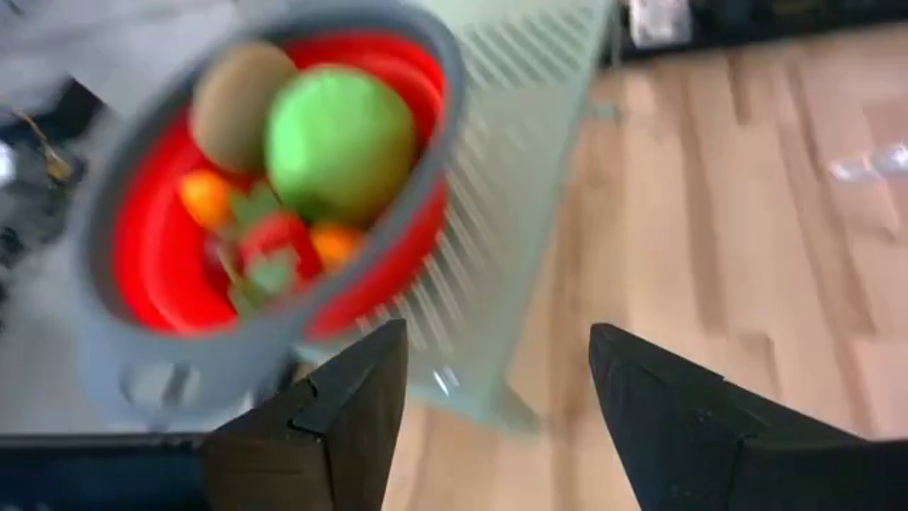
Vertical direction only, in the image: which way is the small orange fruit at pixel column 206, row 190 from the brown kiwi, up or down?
down
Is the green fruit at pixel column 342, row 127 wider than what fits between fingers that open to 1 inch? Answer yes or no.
Yes.
